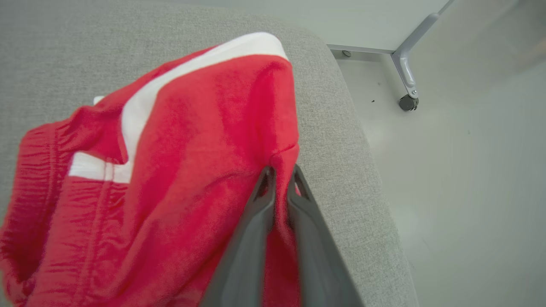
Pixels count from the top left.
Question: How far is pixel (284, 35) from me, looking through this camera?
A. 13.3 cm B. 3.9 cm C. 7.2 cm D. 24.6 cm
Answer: D.

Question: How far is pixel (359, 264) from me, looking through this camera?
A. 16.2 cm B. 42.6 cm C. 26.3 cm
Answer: A.

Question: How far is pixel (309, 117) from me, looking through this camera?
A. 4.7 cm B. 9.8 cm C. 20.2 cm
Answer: C.

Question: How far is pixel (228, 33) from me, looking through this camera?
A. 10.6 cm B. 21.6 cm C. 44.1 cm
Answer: B.

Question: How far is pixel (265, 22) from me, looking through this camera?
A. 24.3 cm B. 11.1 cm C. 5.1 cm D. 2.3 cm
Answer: A.

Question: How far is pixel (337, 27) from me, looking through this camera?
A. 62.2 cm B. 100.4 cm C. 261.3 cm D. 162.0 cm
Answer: A.

